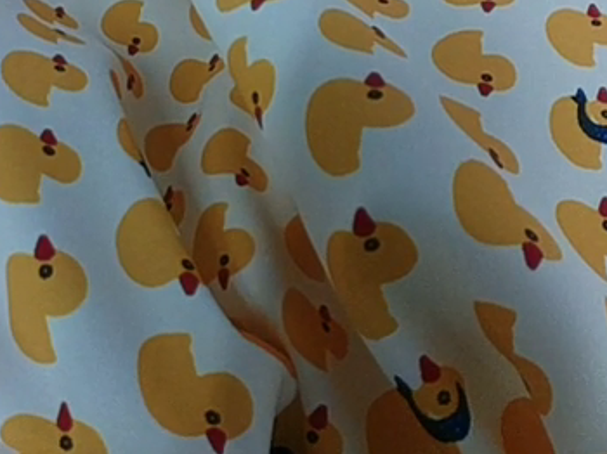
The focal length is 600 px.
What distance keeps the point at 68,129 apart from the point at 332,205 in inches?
1.98

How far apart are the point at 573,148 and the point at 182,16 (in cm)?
9.3

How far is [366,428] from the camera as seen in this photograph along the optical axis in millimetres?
90

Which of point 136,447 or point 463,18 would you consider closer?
point 136,447

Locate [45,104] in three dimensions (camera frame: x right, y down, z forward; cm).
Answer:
(-4.9, -2.3, 10.4)

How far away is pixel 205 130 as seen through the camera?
0.12m

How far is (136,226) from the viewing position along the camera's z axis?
0.10m

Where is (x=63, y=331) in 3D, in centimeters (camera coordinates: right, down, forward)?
(-3.8, 1.7, 8.9)

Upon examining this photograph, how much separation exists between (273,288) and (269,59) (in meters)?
0.04

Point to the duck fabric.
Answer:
(297, 153)

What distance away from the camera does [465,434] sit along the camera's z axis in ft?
0.29

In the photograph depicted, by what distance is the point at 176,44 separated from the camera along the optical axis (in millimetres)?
131

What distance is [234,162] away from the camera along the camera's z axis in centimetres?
11.5

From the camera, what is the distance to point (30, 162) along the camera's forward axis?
98 millimetres

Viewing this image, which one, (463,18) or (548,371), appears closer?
(548,371)

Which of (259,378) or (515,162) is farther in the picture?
(515,162)

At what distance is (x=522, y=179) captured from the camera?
0.11m

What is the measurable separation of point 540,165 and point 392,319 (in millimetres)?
45
